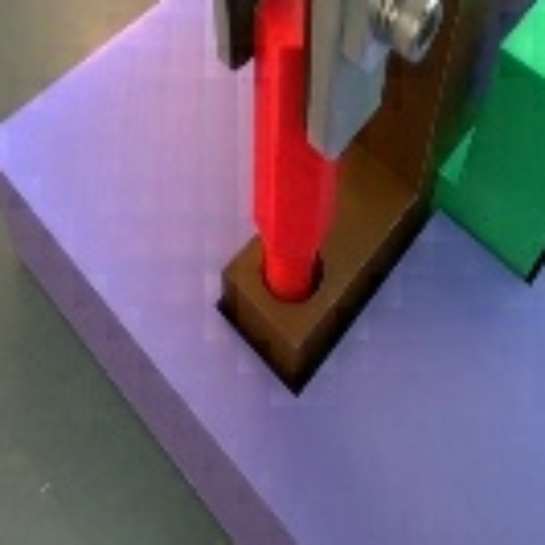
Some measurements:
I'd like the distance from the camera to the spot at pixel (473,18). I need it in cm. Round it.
Close to 17cm.
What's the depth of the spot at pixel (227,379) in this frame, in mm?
Somewhere near 188mm.
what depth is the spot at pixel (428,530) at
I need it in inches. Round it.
7in or so.
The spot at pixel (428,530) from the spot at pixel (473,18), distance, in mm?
My estimate is 103mm.
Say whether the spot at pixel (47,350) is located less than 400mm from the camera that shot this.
yes
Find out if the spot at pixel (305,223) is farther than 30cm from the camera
no
